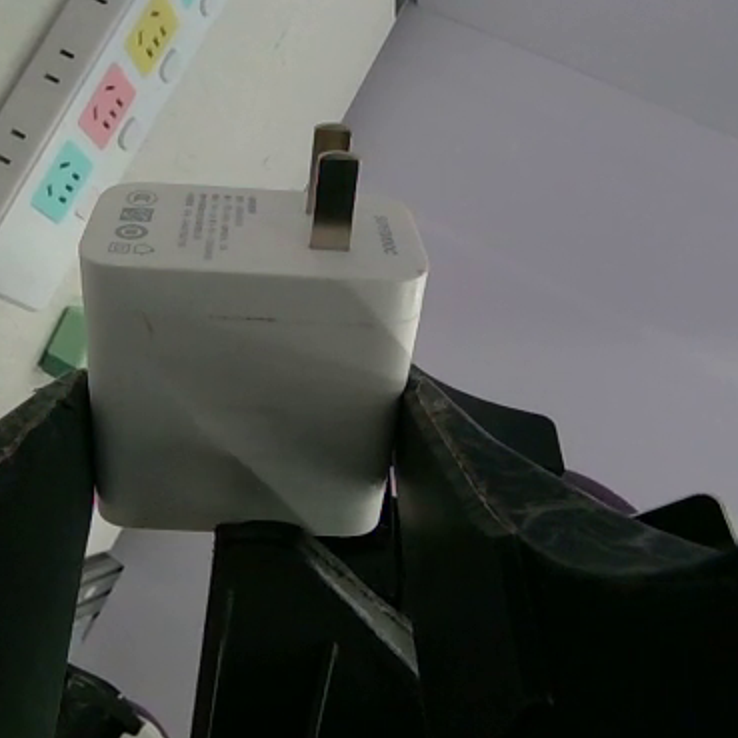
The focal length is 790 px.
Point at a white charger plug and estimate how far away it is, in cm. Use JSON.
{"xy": [255, 315], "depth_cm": 12.0}
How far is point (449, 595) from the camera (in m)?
0.09
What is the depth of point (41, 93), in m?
0.34
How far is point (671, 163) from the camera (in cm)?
87.0
